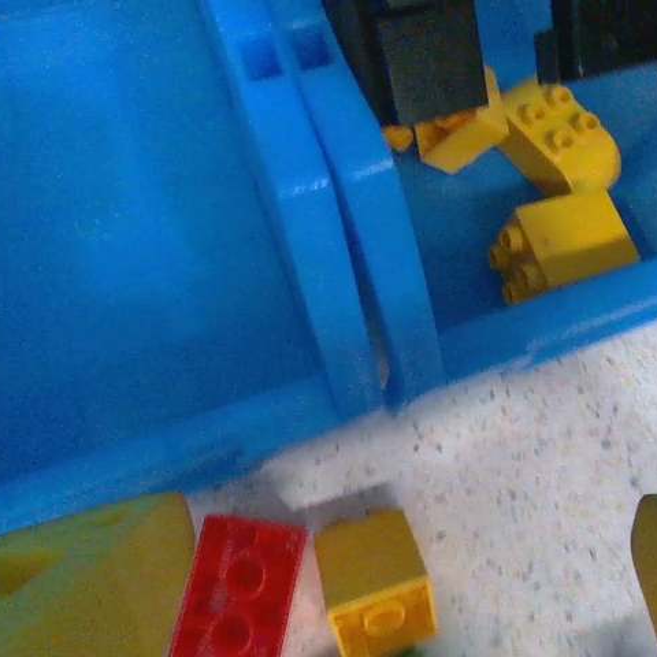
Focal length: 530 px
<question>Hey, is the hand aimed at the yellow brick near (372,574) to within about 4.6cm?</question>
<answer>nope</answer>
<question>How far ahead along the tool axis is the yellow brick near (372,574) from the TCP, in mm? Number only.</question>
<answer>42</answer>
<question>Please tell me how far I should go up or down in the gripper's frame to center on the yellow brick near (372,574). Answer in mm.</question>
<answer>down by 67</answer>
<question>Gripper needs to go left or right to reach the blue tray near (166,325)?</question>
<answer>left</answer>
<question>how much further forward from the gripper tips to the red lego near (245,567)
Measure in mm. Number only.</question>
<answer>42</answer>
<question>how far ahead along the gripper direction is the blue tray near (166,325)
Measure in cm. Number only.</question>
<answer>11.0</answer>
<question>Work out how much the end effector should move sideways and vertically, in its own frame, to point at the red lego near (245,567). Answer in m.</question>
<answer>left by 0.050; down by 0.065</answer>
